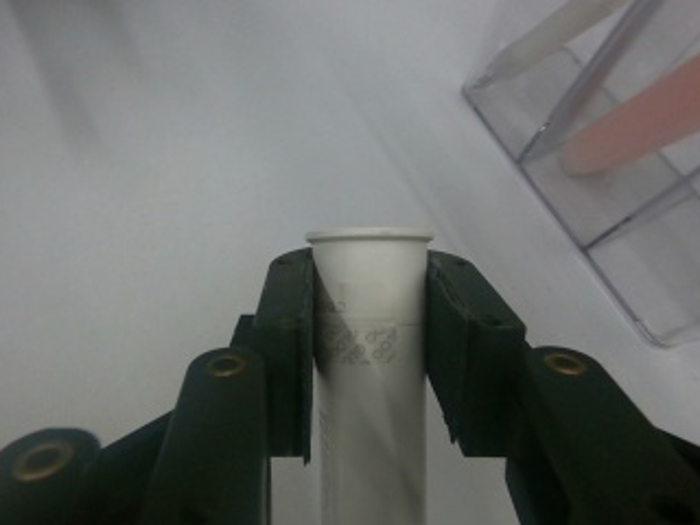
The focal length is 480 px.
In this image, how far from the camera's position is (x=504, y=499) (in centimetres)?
14.8

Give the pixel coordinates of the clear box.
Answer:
(652, 206)

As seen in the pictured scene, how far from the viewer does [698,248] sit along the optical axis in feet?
0.590

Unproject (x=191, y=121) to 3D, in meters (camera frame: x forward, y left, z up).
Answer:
(0.189, 0.064, 0.057)

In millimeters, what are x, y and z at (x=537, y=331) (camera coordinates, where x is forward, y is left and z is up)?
(168, -65, -24)

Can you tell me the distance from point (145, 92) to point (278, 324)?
0.164 m

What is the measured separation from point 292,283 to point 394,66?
153 millimetres

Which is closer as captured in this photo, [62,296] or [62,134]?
[62,296]

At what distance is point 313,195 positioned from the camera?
0.181 m

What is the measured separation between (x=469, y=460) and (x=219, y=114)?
157mm

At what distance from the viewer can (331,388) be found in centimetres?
8.6

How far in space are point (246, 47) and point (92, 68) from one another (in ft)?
0.214

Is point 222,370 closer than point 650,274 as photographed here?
Yes

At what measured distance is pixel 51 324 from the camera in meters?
0.156

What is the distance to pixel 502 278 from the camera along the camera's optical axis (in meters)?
0.174

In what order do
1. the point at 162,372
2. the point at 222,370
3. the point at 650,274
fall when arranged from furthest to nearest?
the point at 650,274
the point at 162,372
the point at 222,370

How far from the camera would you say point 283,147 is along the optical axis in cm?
18.8

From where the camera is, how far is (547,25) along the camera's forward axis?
0.485 ft

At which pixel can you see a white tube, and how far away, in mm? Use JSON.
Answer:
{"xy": [368, 362], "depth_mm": 84}
